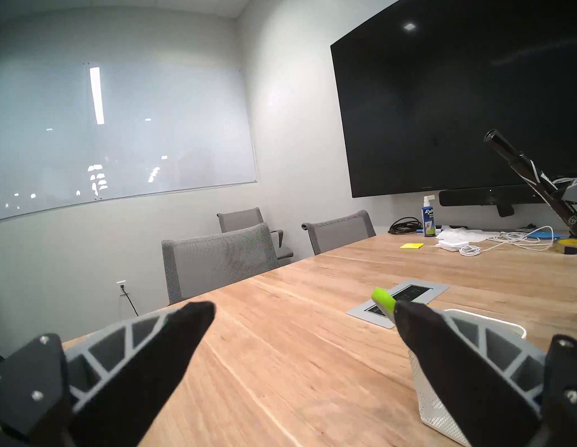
### How much distance separates the camera from point (405, 27)?
~1.16 m.

### Find the distance between point (393, 31) and the camera.
~1.22 m.

### So how far away from us is point (132, 93) in this picture?
~2.25 m.

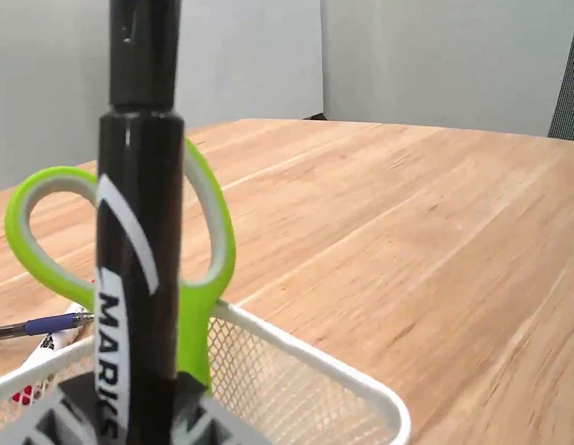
### How much distance separates the camera from point (87, 120)?
~2.11 m.

### Find the distance between point (305, 73) and the camera.
~2.73 m.

### So how far away from us is point (421, 86) in this picture?
~2.70 m.

